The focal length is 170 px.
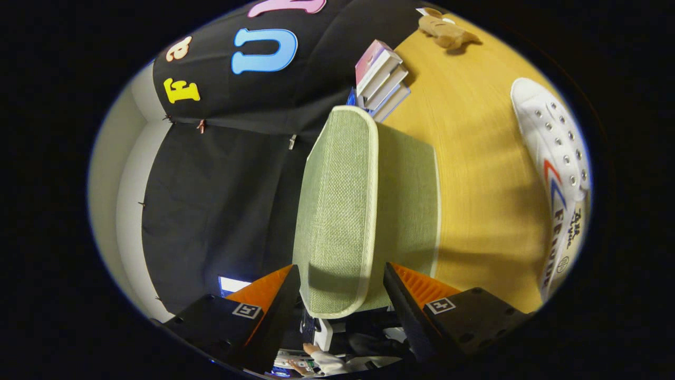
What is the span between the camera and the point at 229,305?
0.06 meters

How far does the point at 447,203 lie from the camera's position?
223 mm

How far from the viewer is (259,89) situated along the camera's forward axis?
0.65 metres

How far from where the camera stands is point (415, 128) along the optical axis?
30.7cm

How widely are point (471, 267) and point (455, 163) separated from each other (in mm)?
171

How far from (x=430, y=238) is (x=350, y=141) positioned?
0.610 ft

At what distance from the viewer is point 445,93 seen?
0.22 metres

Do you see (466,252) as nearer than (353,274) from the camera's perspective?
No

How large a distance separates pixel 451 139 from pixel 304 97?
828mm

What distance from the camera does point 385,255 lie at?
0.18 m

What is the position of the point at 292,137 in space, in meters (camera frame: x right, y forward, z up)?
(-0.330, 1.055, 0.451)

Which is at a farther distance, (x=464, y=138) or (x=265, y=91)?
(x=265, y=91)

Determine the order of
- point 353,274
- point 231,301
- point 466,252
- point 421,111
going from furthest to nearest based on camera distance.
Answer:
point 421,111 → point 466,252 → point 353,274 → point 231,301

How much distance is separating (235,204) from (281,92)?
0.76 metres

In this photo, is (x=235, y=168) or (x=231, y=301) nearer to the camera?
(x=231, y=301)

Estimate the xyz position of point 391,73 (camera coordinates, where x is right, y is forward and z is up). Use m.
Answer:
(0.106, 0.270, 0.304)

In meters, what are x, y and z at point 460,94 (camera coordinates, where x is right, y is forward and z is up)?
(0.201, 0.188, 0.199)

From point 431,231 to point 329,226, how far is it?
16.3 cm

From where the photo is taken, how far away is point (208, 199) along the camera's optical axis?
2.685 ft

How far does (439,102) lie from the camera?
0.788 feet

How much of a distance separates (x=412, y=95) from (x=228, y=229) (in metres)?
1.10

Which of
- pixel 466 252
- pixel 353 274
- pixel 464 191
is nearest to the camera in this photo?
pixel 353 274

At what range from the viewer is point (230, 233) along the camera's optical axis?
0.84 meters
